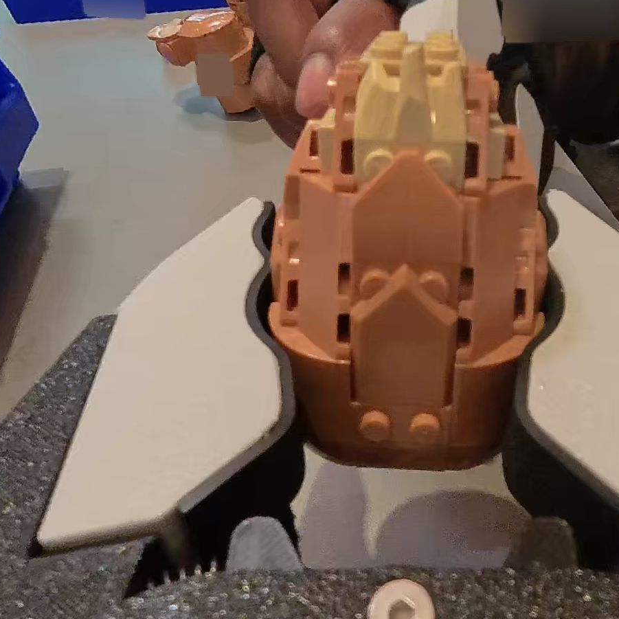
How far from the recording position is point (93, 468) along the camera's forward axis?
75mm

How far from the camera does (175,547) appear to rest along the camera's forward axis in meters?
0.07

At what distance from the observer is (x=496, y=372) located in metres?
0.08

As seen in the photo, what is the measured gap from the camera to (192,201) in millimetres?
310

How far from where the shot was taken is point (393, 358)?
84 mm

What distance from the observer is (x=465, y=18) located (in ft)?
0.45

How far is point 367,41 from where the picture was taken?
151mm

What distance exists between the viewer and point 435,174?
72 millimetres
